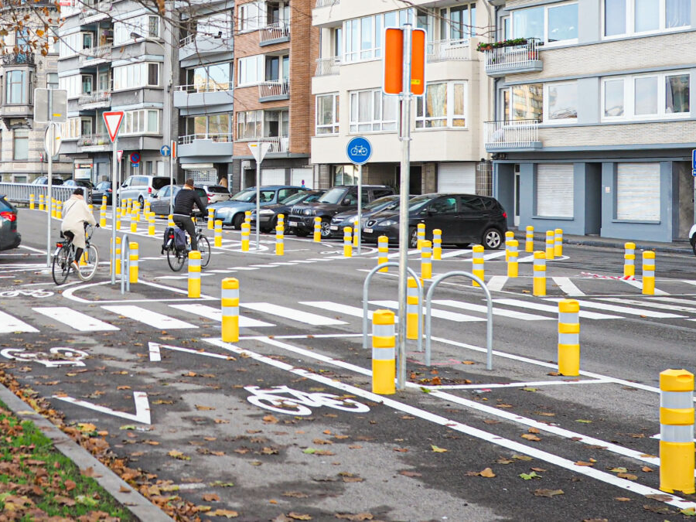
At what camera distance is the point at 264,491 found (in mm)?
6527

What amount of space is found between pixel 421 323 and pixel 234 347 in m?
2.11

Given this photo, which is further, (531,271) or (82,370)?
(531,271)

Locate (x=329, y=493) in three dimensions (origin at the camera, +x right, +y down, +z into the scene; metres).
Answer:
(-0.11, 1.37, 6.53)

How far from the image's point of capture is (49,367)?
10710 mm

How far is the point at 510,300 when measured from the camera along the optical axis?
715 inches

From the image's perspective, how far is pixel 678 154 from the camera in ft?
124

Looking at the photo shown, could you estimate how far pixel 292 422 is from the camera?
8485mm

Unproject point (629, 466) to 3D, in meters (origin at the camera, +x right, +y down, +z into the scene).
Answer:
(1.85, 1.35, 7.28)

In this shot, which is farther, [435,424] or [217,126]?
[217,126]

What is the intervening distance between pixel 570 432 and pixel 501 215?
24383 mm

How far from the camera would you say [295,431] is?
8.17 m

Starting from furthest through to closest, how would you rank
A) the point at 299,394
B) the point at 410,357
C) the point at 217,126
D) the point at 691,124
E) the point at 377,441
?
the point at 217,126
the point at 691,124
the point at 410,357
the point at 299,394
the point at 377,441

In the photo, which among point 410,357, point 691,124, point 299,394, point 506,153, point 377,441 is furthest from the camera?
point 506,153

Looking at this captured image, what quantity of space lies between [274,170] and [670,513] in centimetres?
5574

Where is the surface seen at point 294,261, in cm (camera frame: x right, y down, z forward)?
(-124, 2, 2539)

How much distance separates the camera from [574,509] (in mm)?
6280

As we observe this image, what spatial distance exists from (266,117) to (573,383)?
5143 cm

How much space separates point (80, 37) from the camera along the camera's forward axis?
7783 cm

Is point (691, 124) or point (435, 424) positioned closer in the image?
point (435, 424)

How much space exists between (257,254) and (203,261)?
12.5ft

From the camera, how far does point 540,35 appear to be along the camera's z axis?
4316 cm

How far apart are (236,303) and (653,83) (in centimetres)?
2937
